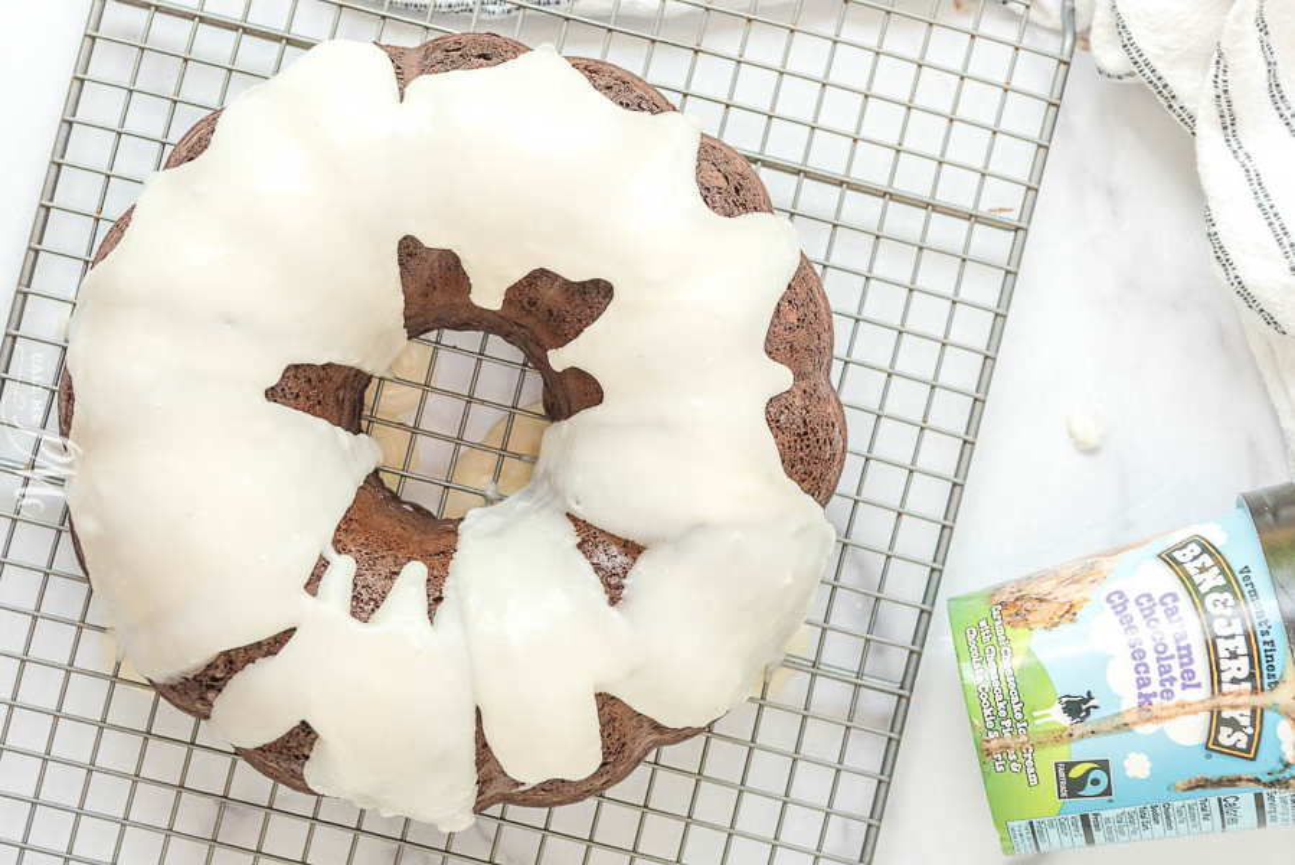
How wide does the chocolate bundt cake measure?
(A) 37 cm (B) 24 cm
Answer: (B) 24 cm
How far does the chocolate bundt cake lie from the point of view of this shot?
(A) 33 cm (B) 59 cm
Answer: (B) 59 cm
